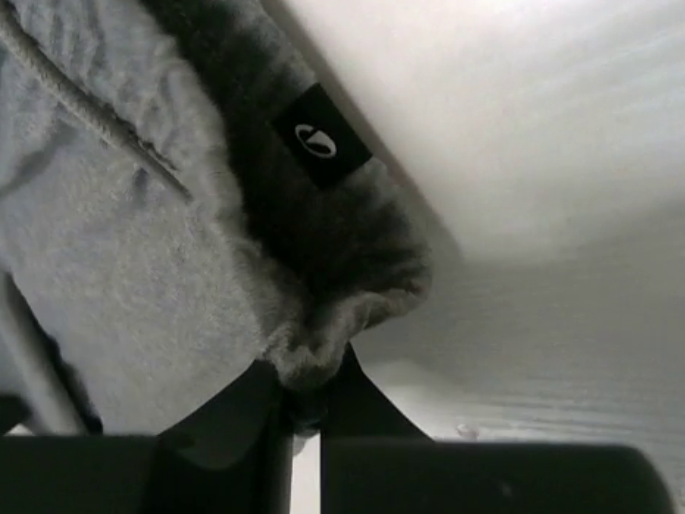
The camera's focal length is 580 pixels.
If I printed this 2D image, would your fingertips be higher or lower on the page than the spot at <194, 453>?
higher
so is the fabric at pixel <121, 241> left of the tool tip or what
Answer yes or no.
yes
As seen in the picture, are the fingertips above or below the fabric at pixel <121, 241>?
below
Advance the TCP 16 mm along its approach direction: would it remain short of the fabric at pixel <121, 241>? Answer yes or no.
yes
